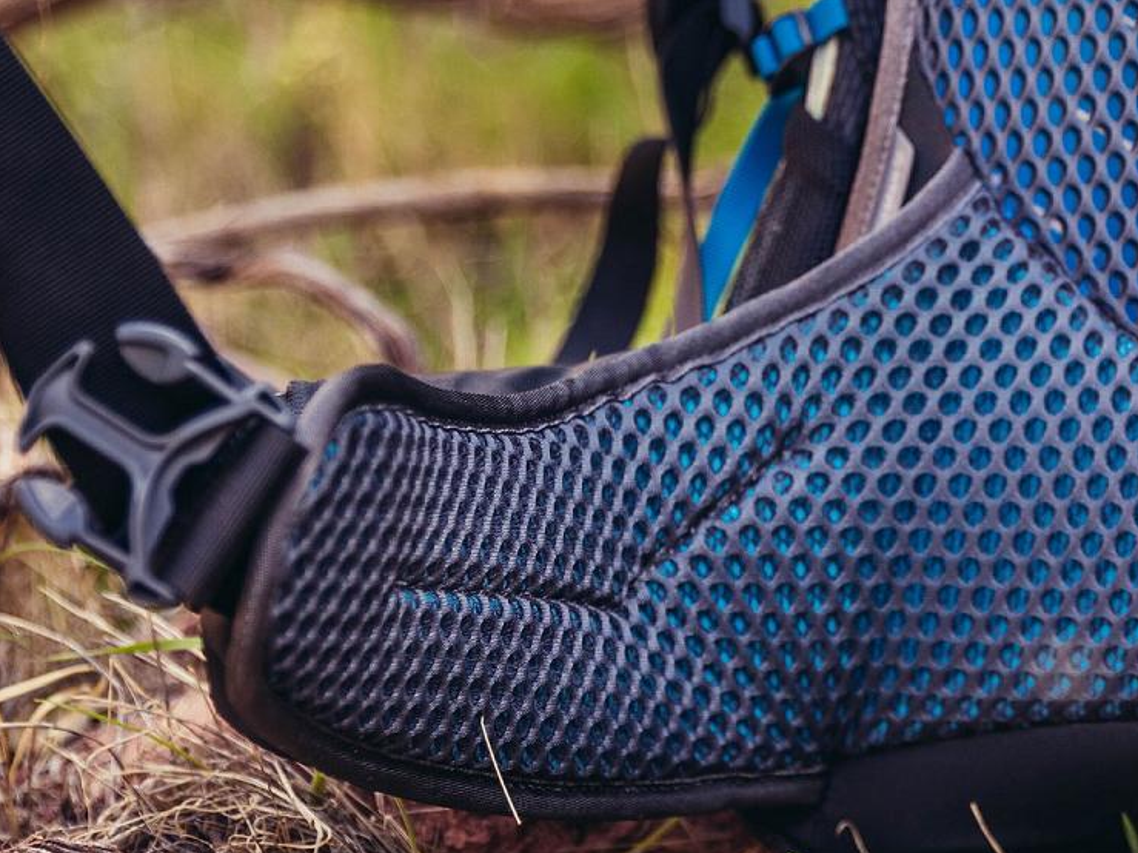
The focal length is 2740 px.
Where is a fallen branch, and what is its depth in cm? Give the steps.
Pixel: (308, 288)
Edge pixels: (156, 242), (419, 344)
Apparent size = sqrt((419 - 156)**2 + (344 - 242)**2) = 282 px
Actual size ~ 9.7 cm
Depth = focal length * actual size / apparent size = 2740 * 9.7 / 282 = 94.2 cm
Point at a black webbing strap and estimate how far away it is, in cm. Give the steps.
Pixel: (621, 260)
Edge pixels: (584, 362), (656, 137)
Apparent size = sqrt((656 - 584)**2 + (362 - 137)**2) = 236 px
Actual size ~ 7.2 cm
Depth = focal length * actual size / apparent size = 2740 * 7.2 / 236 = 83.6 cm
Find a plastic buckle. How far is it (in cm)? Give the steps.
Pixel: (137, 450)
Edge pixels: (82, 547), (196, 347)
Apparent size = sqrt((196 - 82)**2 + (547 - 347)**2) = 230 px
Actual size ~ 4.9 cm
Depth = focal length * actual size / apparent size = 2740 * 4.9 / 230 = 58.4 cm
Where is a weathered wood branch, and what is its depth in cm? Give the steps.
Pixel: (387, 205)
Edge pixels: (148, 233), (609, 180)
Apparent size = sqrt((609 - 148)**2 + (233 - 180)**2) = 464 px
Actual size ~ 18.5 cm
Depth = focal length * actual size / apparent size = 2740 * 18.5 / 464 = 109.2 cm
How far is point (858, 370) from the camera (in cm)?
69.4
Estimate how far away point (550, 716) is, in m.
0.663
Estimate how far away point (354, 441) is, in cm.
61.5
